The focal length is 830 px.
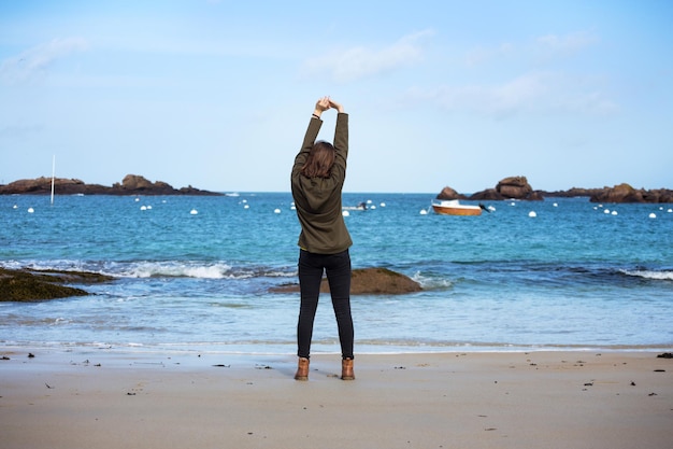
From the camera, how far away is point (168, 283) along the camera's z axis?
1906 centimetres

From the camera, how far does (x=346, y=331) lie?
6.61m

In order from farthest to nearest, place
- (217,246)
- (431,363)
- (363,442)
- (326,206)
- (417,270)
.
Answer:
(217,246) > (417,270) > (431,363) > (326,206) > (363,442)

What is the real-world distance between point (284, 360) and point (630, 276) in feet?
52.8

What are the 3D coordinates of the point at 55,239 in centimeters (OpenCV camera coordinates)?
(-1264, 68, 3731)

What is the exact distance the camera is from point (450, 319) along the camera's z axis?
41.0 ft

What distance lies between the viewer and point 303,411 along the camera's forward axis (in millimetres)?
5234

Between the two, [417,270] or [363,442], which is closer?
[363,442]

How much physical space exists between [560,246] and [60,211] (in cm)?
5161

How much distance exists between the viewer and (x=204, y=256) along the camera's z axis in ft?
96.5

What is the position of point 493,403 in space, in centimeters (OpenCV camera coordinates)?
(106, 120, 559)

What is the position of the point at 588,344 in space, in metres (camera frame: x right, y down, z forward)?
(3.06, 1.45, 10.06)

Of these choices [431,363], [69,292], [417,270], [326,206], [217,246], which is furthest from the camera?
[217,246]

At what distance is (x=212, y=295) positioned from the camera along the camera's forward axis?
16.4 metres

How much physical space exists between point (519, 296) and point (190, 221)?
153ft

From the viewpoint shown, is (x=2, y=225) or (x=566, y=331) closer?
(x=566, y=331)

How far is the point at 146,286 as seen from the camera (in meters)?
18.1

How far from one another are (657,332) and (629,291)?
6828 millimetres

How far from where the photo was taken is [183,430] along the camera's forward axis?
468cm

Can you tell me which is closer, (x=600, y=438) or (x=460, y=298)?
(x=600, y=438)

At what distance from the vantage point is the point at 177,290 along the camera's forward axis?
17.5 meters

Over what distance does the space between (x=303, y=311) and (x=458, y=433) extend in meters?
2.23

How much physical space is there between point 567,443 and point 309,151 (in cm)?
305
